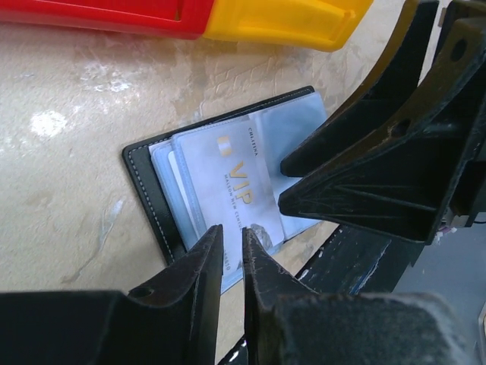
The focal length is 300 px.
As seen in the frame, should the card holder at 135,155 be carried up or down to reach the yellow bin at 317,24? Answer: up
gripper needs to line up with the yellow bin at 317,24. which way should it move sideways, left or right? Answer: right
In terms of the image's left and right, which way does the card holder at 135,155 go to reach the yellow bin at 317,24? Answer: right
